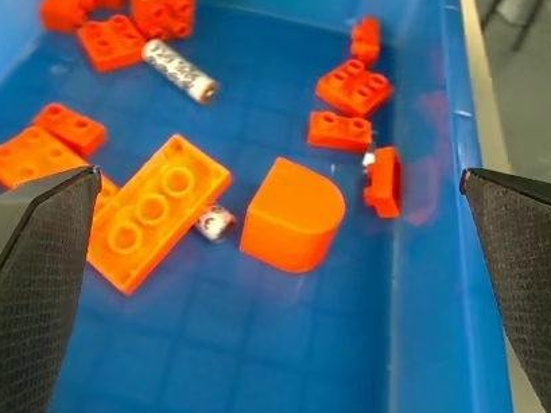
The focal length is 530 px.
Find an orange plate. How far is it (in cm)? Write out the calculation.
Pixel: (159, 203)
Edges: (98, 271), (203, 153)
Apparent size = √((203 − 98)² + (271 − 153)²) = 158 px
True size ≈ 6.1 cm
Distance from the camera = focal length × true size ÷ apparent size = 530 × 6.1 ÷ 158 = 20.5 cm
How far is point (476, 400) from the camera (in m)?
0.133
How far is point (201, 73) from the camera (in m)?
0.275
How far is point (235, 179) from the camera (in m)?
0.246
